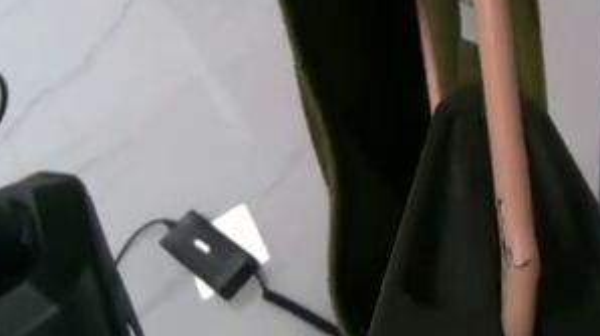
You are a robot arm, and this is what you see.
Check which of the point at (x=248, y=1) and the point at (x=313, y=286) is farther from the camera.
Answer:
the point at (x=248, y=1)
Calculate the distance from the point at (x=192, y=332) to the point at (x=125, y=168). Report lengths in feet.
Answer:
1.6 feet
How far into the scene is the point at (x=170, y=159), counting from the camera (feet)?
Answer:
5.4 feet
